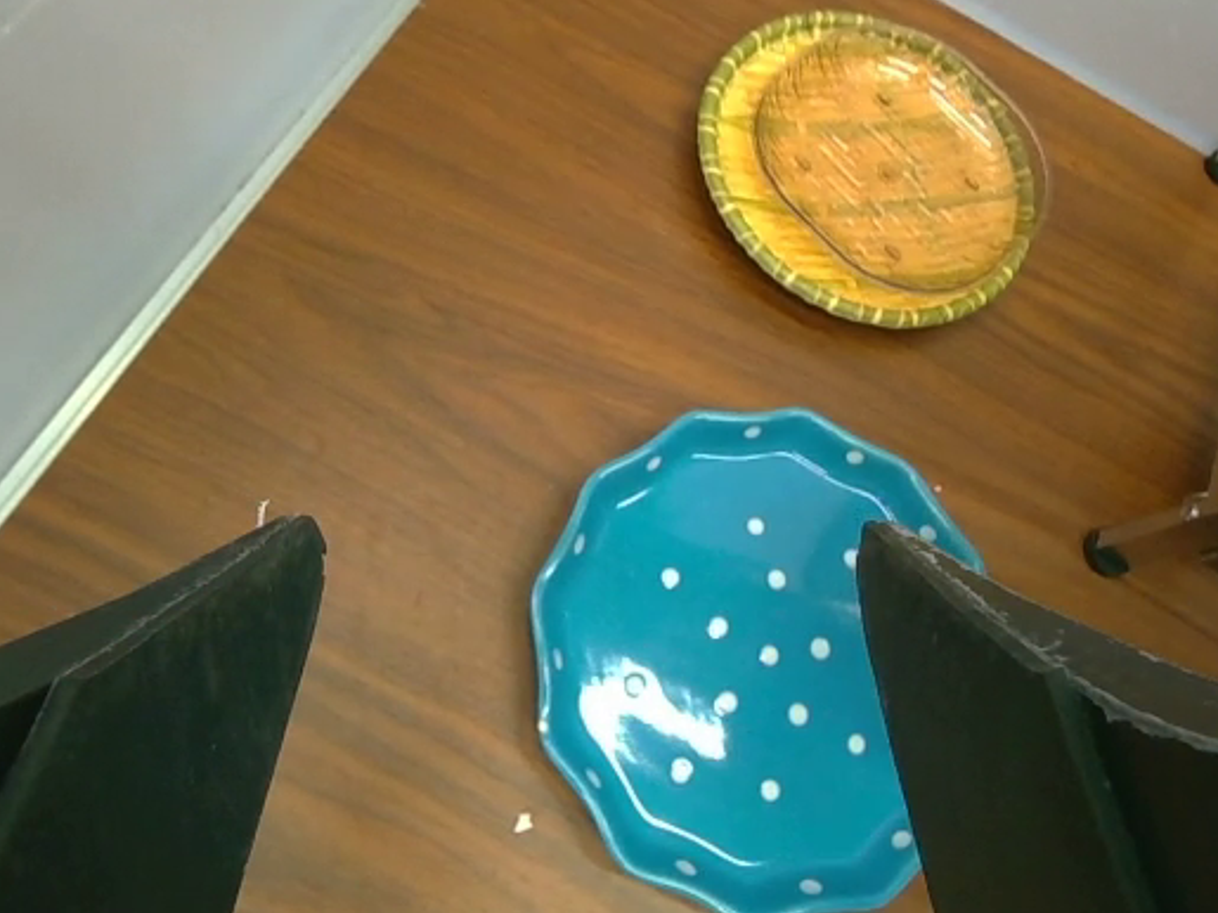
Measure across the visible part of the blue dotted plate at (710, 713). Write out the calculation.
Actual span ≈ 19.0 cm
Opposite edges: (690, 894), (792, 410)
Apparent span = √((792 - 690)² + (894 - 410)²) = 495 px
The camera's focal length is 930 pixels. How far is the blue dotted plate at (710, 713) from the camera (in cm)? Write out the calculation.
Depth = focal length · actual span / apparent span = 930 · 19.0 / 495 = 35.7 cm
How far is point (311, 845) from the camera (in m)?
0.324
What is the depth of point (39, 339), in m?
0.354
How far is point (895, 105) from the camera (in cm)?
48.0
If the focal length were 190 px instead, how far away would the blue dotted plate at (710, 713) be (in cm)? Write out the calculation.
Depth = focal length · actual span / apparent span = 190 · 19.0 / 495 = 7.3 cm
